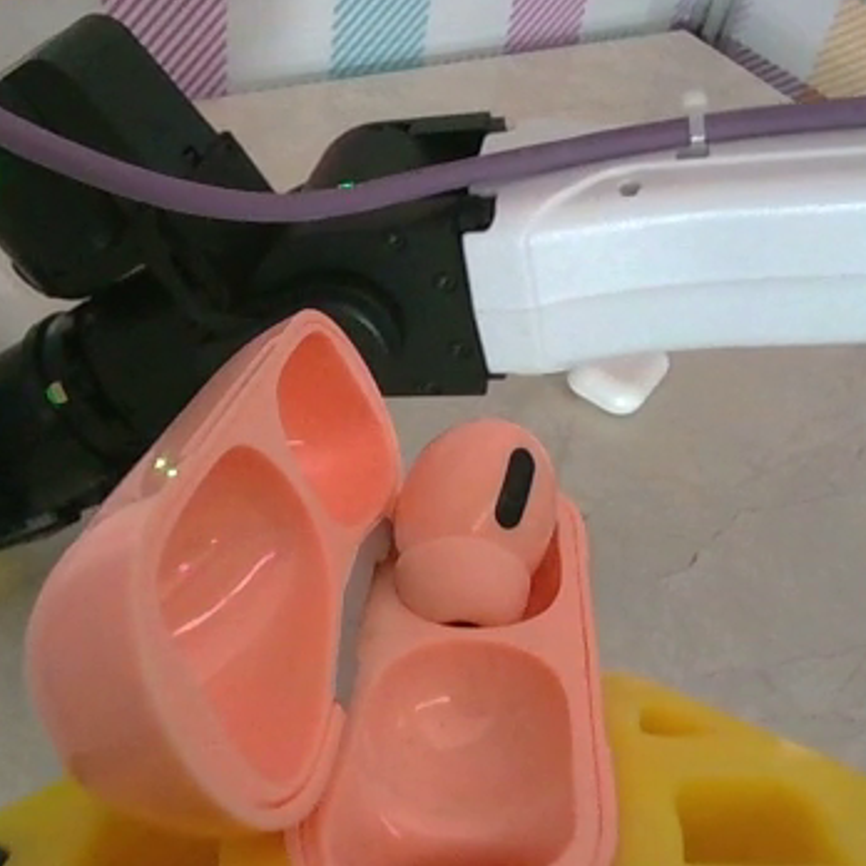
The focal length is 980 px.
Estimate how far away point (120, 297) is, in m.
0.300
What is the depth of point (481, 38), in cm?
83.5
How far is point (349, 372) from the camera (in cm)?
10.0
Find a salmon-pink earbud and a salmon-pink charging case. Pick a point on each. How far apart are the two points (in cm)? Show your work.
Salmon-pink earbud: pixel (479, 501), depth: about 8.8 cm
Salmon-pink charging case: pixel (441, 805), depth: about 6.9 cm
Offset across the image: about 1.9 cm
Depth offset = 8.8 - 6.9 = 1.9 cm
Distance = sqrt(offset across the image^2 + depth offset^2) = sqrt(1.9^2 + 1.9^2) = 2.7 cm
